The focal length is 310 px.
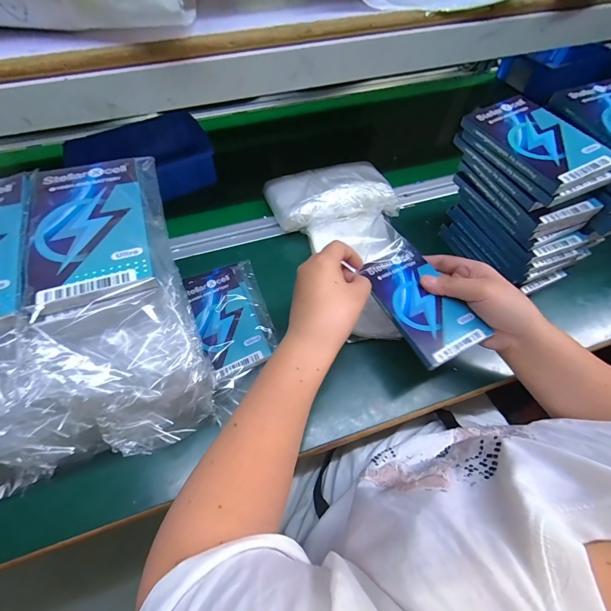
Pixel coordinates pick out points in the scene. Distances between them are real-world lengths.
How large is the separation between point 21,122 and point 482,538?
486 mm

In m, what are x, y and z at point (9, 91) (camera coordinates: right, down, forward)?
(-0.261, -0.188, 0.269)

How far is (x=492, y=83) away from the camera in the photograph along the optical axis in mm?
719

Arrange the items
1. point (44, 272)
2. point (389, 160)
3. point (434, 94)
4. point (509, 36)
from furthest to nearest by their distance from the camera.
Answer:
point (389, 160) → point (434, 94) → point (509, 36) → point (44, 272)

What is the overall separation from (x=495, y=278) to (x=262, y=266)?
288 mm

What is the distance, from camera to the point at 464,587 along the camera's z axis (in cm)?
14.0

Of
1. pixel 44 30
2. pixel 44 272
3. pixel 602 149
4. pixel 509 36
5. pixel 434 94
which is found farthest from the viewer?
pixel 434 94

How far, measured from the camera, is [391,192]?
1.499ft

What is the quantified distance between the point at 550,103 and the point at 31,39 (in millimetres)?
521

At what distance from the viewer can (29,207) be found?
0.23 metres

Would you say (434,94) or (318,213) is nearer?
(318,213)

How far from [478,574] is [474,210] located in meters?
0.38

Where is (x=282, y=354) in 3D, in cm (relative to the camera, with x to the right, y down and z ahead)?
(-1.9, 4.0, 24.6)

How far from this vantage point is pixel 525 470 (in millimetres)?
198

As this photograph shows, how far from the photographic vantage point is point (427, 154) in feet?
2.83

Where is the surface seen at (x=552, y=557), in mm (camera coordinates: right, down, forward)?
(119, 121, 147)

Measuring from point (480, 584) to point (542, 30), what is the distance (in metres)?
0.56

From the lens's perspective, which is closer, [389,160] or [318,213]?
[318,213]

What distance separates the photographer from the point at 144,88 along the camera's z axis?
291mm

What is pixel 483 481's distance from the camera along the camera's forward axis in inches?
8.65

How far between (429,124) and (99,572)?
1435 mm

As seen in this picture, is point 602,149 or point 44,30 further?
point 602,149

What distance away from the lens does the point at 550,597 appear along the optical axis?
13.4cm
